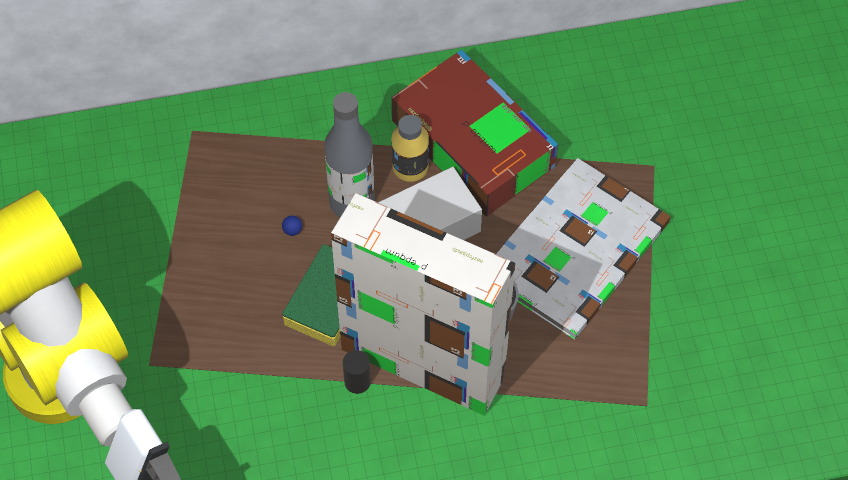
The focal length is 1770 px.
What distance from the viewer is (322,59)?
2.704m

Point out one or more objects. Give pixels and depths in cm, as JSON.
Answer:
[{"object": "ball", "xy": [291, 225], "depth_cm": 228.4}, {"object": "cylinder", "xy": [356, 371], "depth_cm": 214.7}]

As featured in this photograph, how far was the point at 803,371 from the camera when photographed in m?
2.210

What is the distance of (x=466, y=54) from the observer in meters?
2.378

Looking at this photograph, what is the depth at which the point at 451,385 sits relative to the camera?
2.150 m

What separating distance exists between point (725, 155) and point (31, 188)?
0.925 meters

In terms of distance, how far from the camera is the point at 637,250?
2.276 meters

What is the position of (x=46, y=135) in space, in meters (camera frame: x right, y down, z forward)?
(-0.509, -0.141, 2.382)

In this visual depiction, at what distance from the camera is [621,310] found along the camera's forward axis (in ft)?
7.386

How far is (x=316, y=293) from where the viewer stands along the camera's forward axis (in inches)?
87.70

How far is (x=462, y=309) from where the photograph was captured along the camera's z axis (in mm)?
1965

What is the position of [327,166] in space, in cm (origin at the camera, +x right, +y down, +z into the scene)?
(-12.2, -9.3, 223.2)

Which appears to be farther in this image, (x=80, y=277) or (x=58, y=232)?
(x=80, y=277)

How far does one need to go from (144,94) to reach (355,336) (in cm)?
71.0

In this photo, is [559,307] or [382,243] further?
[559,307]

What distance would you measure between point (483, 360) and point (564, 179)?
37.5 centimetres

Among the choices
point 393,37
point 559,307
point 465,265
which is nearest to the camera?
point 465,265

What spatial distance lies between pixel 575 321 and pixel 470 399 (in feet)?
0.578
